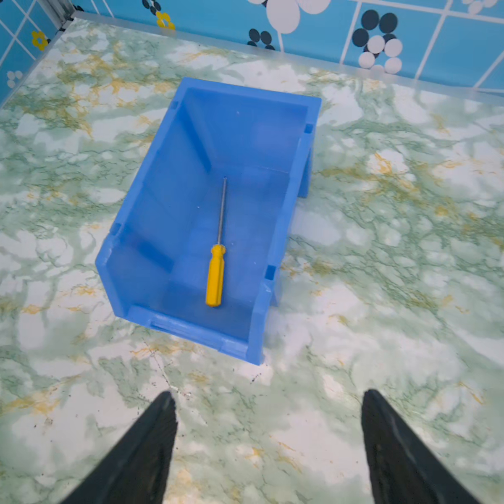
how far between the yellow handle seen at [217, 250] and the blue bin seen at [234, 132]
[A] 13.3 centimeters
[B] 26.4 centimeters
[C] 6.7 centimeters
A
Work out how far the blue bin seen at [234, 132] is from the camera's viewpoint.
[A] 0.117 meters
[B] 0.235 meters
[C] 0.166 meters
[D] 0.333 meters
D
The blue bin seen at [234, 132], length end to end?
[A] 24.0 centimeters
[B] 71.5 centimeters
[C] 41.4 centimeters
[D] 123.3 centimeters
A
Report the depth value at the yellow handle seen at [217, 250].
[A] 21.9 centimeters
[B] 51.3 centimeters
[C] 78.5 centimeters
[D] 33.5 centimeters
D
